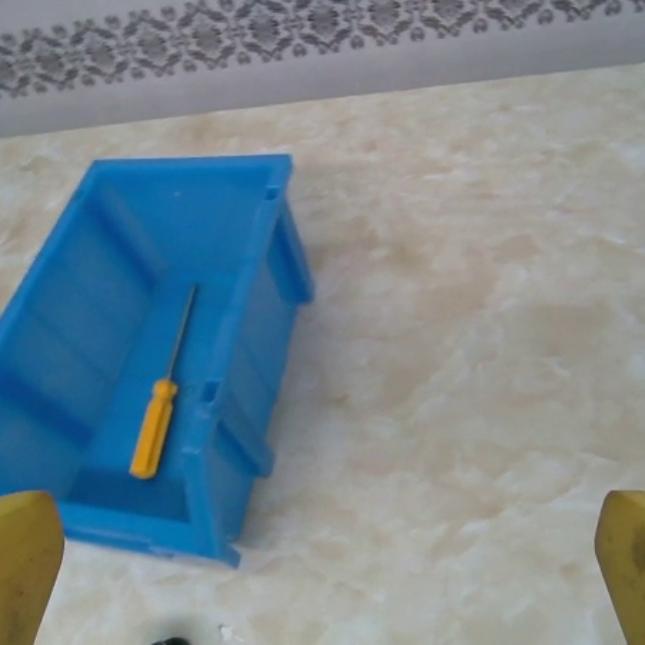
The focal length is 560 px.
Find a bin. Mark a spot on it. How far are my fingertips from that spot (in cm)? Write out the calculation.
Where the fingertips would meet: pixel (330, 520), depth ≈ 9.3 cm
Bin: pixel (258, 348), depth ≈ 35.0 cm
Forward = object depth − fingertip depth = 35.0 − 9.3 = 25.7 cm
Right of the fingertips ≈ -4.3 cm
Down from the fingertips ≈ -1.0 cm
Distance = √(forward² + right² + down²) = √(25.7² + (-4.3)² + (-1.0)²) = 26.1 cm
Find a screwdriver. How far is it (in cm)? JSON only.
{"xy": [156, 425], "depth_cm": 37.8}
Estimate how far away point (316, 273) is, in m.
0.452
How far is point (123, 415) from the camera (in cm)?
40.6
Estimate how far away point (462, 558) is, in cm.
31.5
